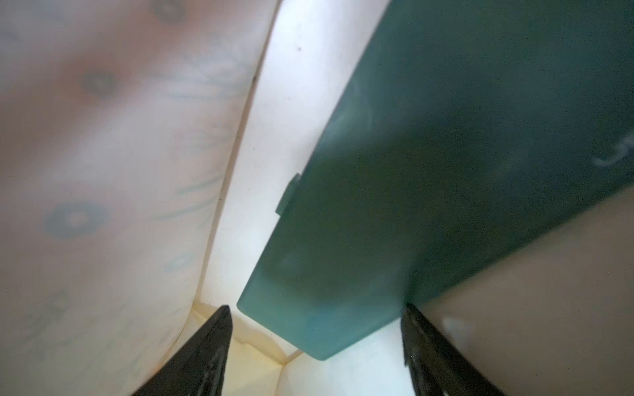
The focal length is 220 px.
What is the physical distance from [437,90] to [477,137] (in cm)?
1.8

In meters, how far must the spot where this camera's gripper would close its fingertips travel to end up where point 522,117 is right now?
0.097

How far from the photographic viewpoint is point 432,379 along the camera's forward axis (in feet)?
0.256

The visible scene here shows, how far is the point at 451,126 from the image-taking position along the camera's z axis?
67 mm

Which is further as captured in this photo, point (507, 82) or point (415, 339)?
point (415, 339)

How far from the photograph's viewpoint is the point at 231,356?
199 millimetres

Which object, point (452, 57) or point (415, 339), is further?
point (415, 339)

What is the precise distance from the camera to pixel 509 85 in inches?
2.29

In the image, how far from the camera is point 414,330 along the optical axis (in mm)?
84

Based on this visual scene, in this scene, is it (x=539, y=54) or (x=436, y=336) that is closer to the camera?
(x=539, y=54)

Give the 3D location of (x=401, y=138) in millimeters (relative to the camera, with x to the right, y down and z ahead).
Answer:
(29, -17, 73)

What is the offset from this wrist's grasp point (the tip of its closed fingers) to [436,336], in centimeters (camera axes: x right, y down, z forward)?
(4.1, -0.6, -2.0)

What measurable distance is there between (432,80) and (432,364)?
0.083m

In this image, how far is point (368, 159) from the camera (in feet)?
0.258

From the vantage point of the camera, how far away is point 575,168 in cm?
6.2

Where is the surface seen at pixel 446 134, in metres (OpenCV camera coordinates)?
(0.041, -0.017, 0.068)

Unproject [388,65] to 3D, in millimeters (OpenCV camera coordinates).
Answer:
(22, -34, 64)

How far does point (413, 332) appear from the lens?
0.084 metres

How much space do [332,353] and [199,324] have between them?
4.76 inches

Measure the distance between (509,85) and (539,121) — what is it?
0.013m

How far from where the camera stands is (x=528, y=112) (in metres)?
0.060

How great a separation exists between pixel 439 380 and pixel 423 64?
0.090m
